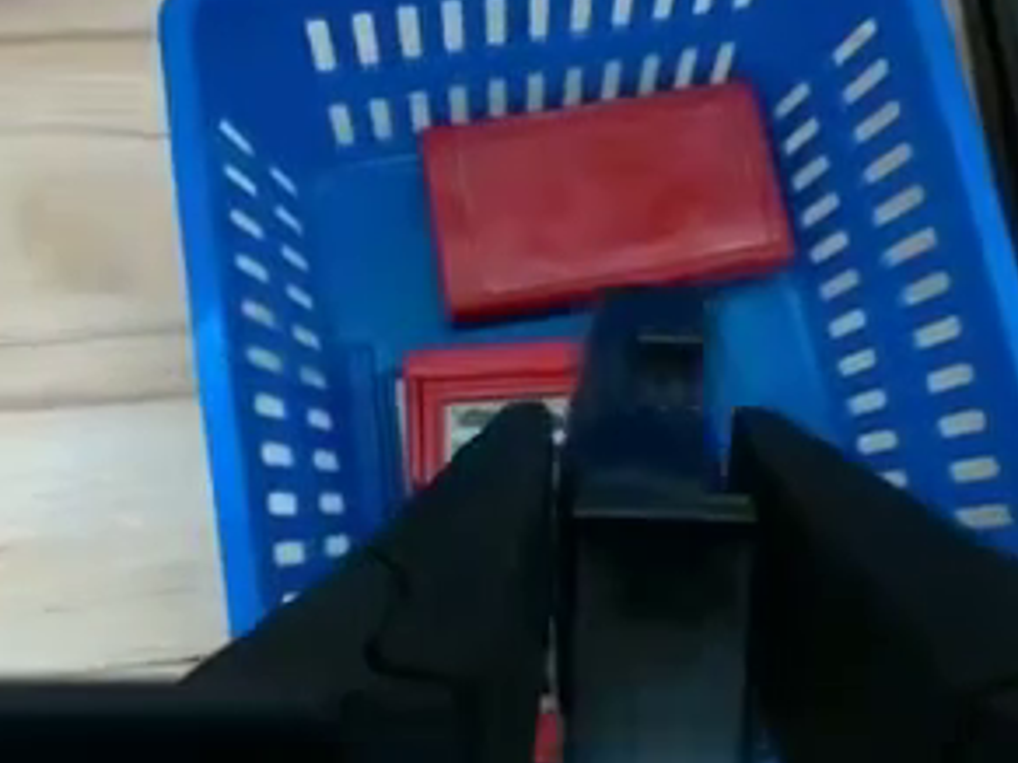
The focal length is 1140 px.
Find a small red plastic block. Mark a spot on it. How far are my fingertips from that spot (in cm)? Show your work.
Where the fingertips would meet: pixel (646, 450), depth ~ 10.9 cm
Small red plastic block: pixel (592, 197), depth ~ 20.6 cm
Ahead = object depth - fingertip depth = 20.6 - 10.9 = 9.7 cm
Right of the fingertips ~ 0.0 cm
Down from the fingertips ~ -2.9 cm
Distance = sqrt(ahead**2 + right**2 + down**2) = sqrt(9.7**2 + 0.0**2 + (-2.9)**2) = 10.1 cm
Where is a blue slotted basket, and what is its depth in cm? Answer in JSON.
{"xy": [351, 43], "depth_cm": 18.1}
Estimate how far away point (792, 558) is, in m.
0.09
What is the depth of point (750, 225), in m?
0.21
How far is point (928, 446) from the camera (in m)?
0.19
